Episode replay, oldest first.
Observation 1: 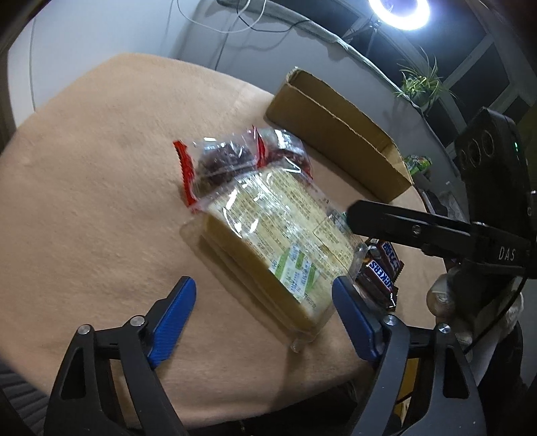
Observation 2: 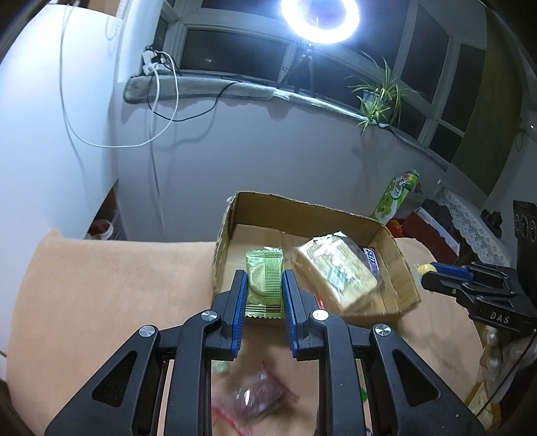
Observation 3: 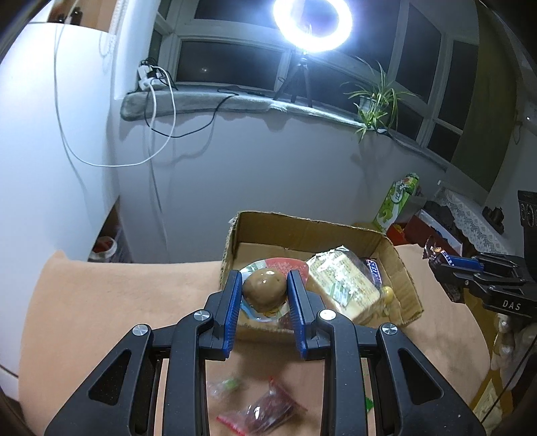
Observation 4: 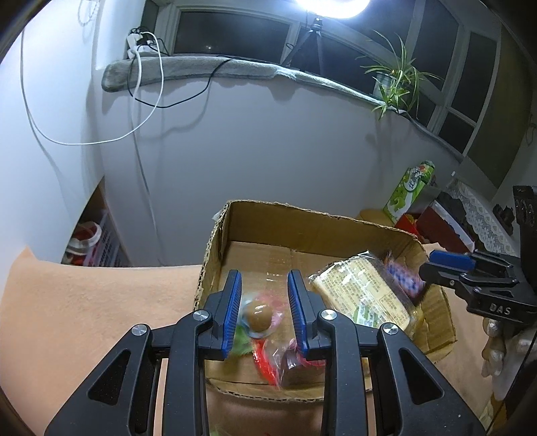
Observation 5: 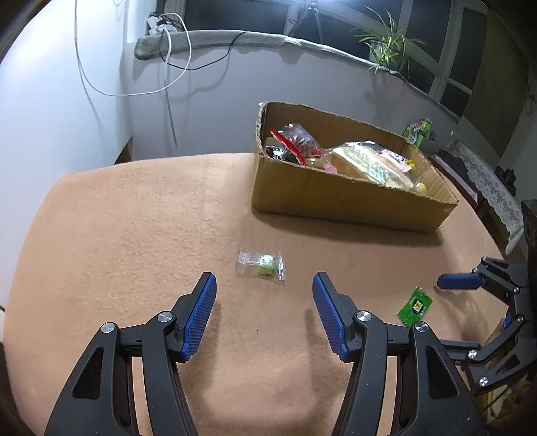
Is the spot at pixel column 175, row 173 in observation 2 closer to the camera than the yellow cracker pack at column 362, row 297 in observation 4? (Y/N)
N
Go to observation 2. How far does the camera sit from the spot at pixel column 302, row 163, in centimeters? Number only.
68.2
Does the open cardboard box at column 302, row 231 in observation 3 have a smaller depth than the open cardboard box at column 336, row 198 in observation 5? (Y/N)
N
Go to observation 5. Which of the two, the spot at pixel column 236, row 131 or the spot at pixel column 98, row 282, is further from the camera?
spot at pixel column 236, row 131
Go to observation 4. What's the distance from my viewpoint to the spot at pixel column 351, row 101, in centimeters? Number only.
48.0
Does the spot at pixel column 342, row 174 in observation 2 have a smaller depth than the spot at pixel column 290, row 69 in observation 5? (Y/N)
N
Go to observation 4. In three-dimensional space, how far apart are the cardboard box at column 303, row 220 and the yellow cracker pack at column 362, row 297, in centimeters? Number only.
10.4
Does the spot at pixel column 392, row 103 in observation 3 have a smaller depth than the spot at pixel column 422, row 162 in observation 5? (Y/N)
N
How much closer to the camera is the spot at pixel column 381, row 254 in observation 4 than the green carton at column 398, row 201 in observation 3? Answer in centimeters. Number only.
54.4
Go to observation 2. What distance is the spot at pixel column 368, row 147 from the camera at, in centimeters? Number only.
68.6
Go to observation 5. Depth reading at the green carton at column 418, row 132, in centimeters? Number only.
66.0
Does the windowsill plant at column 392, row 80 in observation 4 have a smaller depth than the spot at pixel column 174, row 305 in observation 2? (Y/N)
N
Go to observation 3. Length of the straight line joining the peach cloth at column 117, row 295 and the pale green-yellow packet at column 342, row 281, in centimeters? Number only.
29.5
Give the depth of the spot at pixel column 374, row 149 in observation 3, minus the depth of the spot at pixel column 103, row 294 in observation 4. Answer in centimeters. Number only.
53.1
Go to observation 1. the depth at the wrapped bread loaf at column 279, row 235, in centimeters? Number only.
12.9
